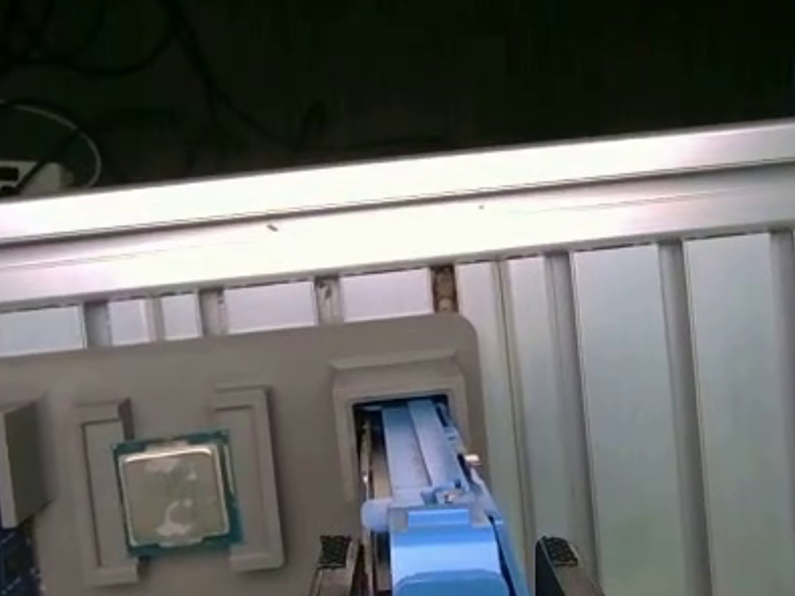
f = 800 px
Side to side, the width of the processor chip is about 3.5 centimeters.
The camera depth at the processor chip is 25.3 centimeters.
The picture puts the grey tray at a depth of 26.3 centimeters.
